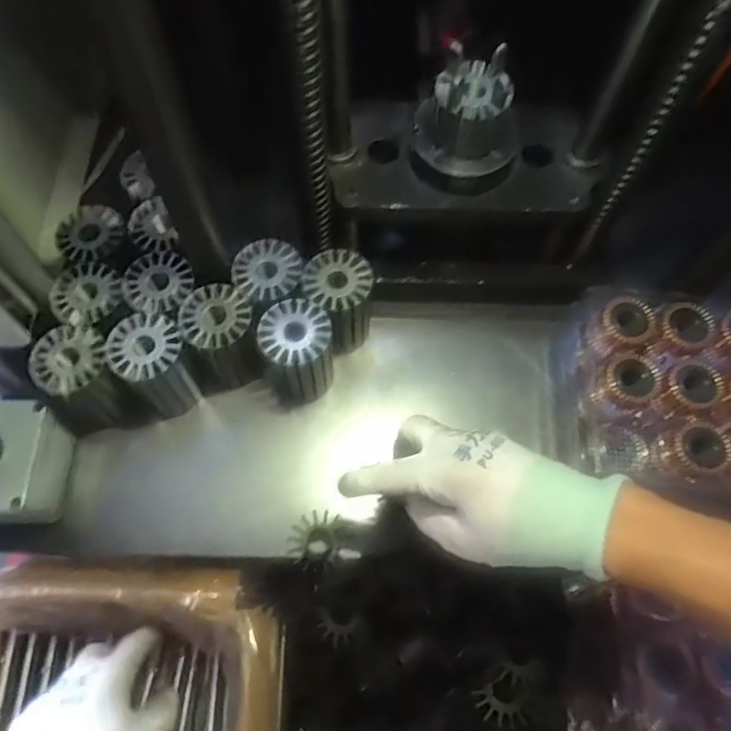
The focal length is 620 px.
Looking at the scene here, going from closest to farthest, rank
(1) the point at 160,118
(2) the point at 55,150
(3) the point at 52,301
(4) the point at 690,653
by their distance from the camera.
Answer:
(1) the point at 160,118 < (4) the point at 690,653 < (3) the point at 52,301 < (2) the point at 55,150

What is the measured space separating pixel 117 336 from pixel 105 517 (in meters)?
0.149

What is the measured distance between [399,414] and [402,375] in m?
0.034

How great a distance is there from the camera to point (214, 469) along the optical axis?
19.93 inches

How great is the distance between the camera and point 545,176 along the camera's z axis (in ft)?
1.542

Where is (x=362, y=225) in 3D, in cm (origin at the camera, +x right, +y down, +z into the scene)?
(-0.3, -11.8, 52.2)

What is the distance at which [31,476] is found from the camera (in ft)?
1.451

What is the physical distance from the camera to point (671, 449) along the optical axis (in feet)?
1.392

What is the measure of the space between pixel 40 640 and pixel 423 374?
14.71 inches

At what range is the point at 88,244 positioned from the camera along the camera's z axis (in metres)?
0.483

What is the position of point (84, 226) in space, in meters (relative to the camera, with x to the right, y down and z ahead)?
(-0.221, -0.109, 0.488)

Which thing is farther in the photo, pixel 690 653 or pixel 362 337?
pixel 362 337

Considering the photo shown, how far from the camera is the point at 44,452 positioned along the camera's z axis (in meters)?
0.456

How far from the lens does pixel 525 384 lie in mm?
528

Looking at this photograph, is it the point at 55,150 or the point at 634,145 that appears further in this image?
the point at 55,150

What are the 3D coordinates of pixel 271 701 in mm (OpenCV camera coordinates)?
(-66, 234, 433)

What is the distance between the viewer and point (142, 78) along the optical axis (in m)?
0.315

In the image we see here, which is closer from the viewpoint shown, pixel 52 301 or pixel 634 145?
pixel 634 145

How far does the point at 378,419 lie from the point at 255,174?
0.843 feet

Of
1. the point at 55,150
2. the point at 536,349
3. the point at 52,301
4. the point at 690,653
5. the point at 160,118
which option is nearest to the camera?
the point at 160,118

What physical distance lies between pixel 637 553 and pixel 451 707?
0.618ft

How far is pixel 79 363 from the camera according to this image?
445mm

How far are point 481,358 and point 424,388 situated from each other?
0.185 feet
